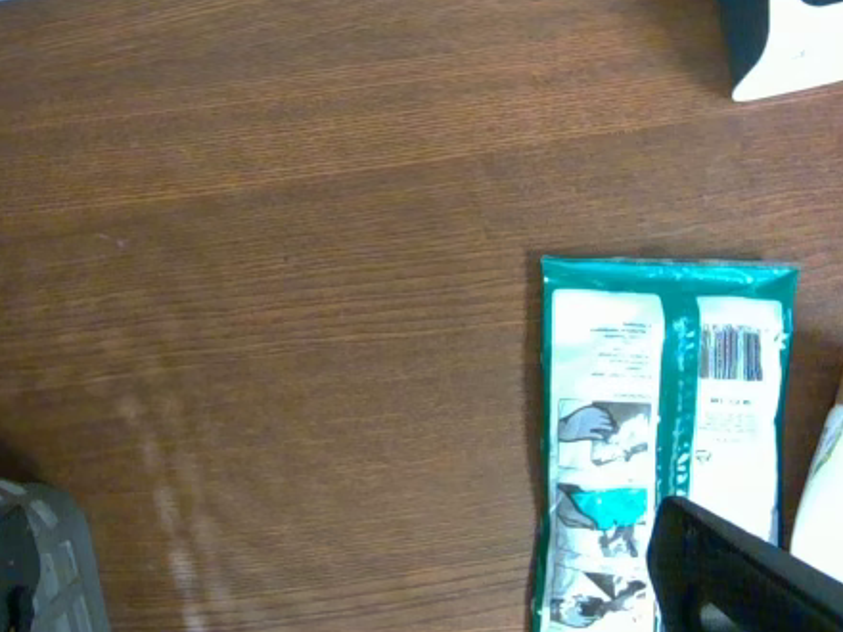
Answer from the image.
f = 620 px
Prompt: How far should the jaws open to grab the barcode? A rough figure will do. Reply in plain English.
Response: Approximately 3 cm.

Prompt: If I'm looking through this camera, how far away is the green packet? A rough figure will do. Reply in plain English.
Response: Roughly 34 cm.

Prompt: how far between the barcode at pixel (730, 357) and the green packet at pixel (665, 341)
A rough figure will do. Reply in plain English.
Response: I'd say 4 cm.

